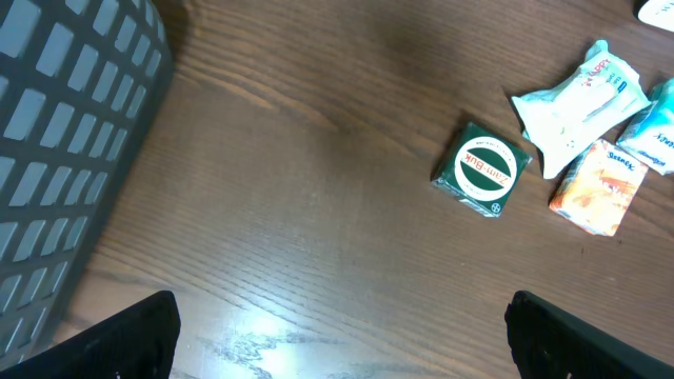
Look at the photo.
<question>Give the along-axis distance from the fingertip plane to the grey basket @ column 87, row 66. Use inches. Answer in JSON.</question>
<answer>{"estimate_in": 5.4}</answer>
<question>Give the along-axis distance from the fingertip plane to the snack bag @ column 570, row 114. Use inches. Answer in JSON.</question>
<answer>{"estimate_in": 9.1}</answer>
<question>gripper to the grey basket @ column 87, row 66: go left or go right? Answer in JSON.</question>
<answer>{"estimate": "left"}</answer>
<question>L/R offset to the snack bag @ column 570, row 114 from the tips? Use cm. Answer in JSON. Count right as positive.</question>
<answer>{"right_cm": 20.5}</answer>
